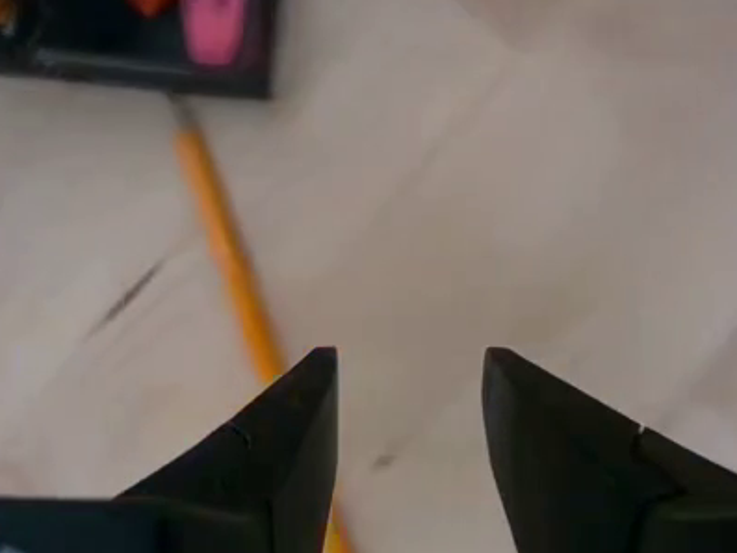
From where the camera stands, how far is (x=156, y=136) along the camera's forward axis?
17.5 centimetres

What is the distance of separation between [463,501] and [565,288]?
0.071 metres

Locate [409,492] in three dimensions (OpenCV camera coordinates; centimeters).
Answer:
(1.2, 6.6, 18.4)

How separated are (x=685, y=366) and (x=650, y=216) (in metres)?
0.045

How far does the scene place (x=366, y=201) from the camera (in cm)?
17.6

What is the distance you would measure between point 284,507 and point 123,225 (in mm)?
138

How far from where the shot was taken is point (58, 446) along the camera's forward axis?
0.603ft

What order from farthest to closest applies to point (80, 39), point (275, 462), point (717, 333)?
point (717, 333)
point (80, 39)
point (275, 462)

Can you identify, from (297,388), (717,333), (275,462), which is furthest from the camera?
(717,333)

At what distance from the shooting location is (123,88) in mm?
174

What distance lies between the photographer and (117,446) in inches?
7.23

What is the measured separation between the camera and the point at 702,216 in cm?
17.6

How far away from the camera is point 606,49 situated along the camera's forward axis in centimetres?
17.2

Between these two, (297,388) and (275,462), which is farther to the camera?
(297,388)

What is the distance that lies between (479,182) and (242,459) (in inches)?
5.08

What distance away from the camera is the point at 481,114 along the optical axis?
6.85 inches

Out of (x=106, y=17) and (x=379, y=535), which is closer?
(x=106, y=17)

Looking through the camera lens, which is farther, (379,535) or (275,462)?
(379,535)

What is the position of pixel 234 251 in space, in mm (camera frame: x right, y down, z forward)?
(-40, -7, 177)

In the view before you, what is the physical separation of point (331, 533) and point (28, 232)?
0.428ft

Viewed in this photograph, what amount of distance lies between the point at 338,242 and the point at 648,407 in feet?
0.340

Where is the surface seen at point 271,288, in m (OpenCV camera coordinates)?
(-0.029, 0.004, 0.179)

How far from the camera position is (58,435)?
184mm
